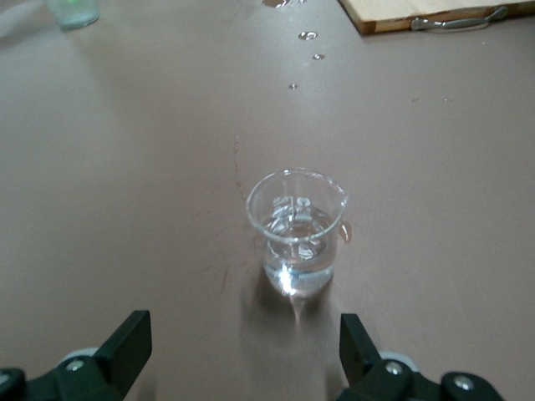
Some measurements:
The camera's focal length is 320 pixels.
Q1. How far to the side of the end effector does the wooden cutting board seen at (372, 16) lie? In m, please. Digits only. Positive means right.
A1. +0.144

Q2. Which way, and how far, should the hand shift sideways to be centered on the metal handle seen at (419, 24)? In m, please. Digits only. Use signs: + is right.
A2. +0.200

Q3. Along the viewing direction, how far away is the wooden cutting board? In m, please. Digits only.
A3. 0.408

Q4. how far forward must the claw go to be level with the metal handle
In m, please. Digits only.
A4. 0.265

